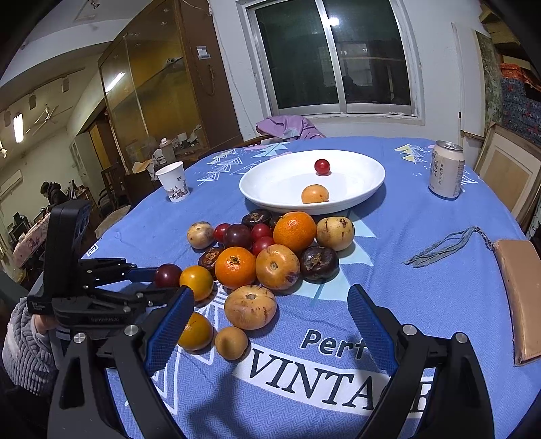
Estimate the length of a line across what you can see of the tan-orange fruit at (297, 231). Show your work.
Actual size ≈ 4.2 cm
Endpoints: (277, 222), (313, 239)
Apparent size = √((313 - 277)² + (239 - 222)²) = 40 px
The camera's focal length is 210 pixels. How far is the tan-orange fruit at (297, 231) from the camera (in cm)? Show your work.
Depth = focal length × actual size / apparent size = 210 × 4.2 / 40 = 22.1 cm
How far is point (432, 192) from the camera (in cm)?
28.5
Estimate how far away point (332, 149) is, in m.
0.526
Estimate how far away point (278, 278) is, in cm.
18.8
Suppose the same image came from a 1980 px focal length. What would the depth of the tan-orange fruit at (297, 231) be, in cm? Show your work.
Depth = focal length × actual size / apparent size = 1980 × 4.2 / 40 = 207.9 cm
